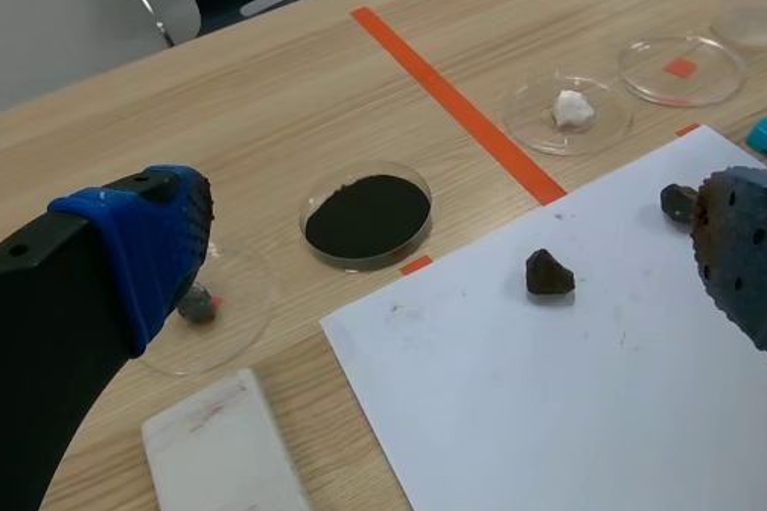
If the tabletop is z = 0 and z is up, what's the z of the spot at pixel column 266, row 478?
It's 1.6 cm up.
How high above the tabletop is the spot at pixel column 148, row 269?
Its height is 21.5 cm.
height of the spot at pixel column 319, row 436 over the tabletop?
Its height is 0.0 cm.
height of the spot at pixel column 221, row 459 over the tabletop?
It's 1.5 cm up.
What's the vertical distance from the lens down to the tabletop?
The camera is at 28.7 cm.
